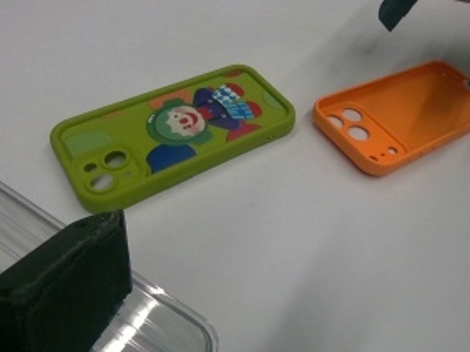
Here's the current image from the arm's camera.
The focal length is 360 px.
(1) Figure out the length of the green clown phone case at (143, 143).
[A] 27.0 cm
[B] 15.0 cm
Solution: B
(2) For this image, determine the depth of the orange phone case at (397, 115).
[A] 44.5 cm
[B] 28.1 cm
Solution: B
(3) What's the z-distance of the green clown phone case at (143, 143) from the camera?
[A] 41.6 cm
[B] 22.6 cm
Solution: B
